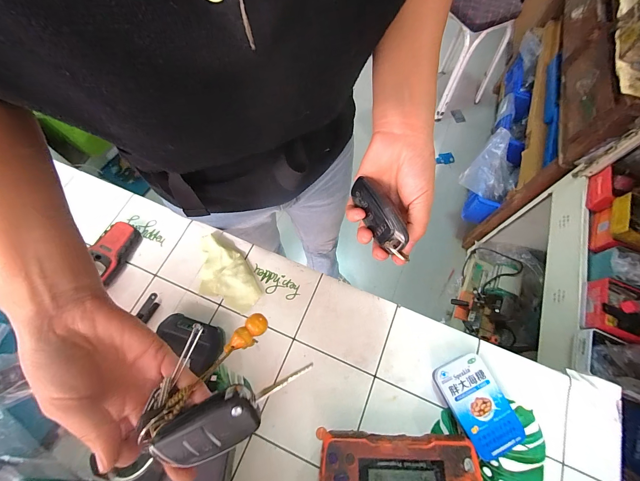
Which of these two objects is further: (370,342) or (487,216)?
(487,216)

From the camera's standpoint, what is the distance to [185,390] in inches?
7.72

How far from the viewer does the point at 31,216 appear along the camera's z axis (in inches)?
8.00

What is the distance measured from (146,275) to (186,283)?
0.06m

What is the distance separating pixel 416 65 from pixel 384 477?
41.2cm

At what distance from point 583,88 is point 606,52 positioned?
0.08m

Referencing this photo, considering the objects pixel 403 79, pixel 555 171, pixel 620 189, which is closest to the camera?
pixel 403 79

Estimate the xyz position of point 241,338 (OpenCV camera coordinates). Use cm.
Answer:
(-6.1, 7.7, 21.9)

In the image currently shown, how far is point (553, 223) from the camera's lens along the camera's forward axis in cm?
70.0

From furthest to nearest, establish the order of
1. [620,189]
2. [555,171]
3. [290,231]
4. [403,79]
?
[290,231] → [555,171] → [620,189] → [403,79]

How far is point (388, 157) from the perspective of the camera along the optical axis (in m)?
0.24

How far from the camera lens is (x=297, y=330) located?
39.4 centimetres

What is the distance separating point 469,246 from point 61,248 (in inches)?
48.96

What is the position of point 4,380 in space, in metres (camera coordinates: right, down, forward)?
(-0.377, 0.167, 0.335)

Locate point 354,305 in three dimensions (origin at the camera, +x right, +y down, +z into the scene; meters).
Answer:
(0.051, 0.096, 0.408)

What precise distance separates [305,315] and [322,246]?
37.4 centimetres

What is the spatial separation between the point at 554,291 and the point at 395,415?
0.52 metres

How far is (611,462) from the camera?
32.6 centimetres

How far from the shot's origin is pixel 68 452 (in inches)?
13.03

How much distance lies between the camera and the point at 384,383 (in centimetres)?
36.6

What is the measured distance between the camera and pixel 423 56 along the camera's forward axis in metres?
0.24

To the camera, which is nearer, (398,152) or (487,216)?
(398,152)

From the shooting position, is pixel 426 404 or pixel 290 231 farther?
pixel 290 231
